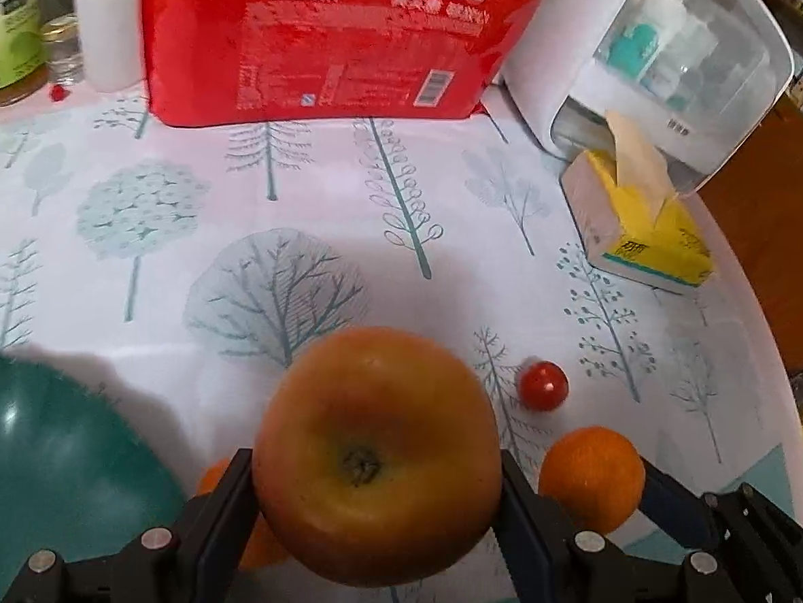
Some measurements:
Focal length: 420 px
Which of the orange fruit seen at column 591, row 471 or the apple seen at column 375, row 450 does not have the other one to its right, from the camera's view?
The orange fruit
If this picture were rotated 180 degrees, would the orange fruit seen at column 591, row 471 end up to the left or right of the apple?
Left
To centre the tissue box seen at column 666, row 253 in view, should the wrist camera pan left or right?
Right
